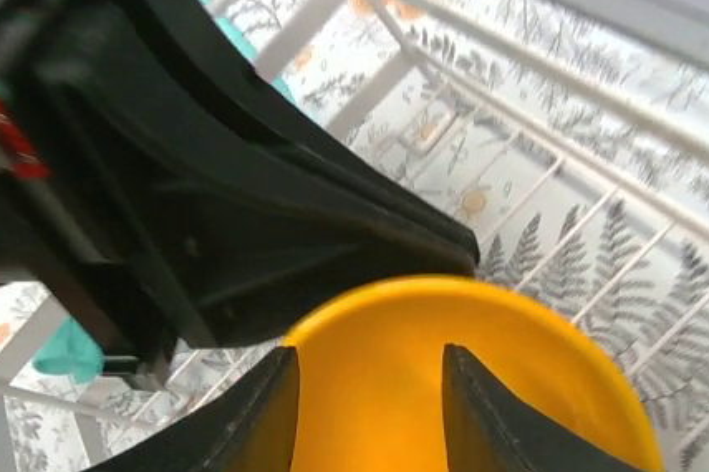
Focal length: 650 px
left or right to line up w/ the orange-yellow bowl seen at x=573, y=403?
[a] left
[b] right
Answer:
b
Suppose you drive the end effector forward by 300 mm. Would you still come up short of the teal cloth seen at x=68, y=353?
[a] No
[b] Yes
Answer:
a
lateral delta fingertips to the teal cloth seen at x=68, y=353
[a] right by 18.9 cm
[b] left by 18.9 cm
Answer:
b
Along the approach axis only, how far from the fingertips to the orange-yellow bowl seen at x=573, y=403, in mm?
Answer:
7 mm
